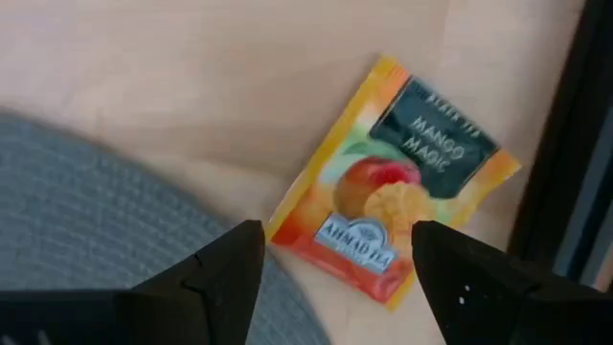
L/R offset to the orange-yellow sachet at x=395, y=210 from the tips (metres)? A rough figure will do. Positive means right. 0.02
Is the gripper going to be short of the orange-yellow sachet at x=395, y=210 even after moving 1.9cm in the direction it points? no
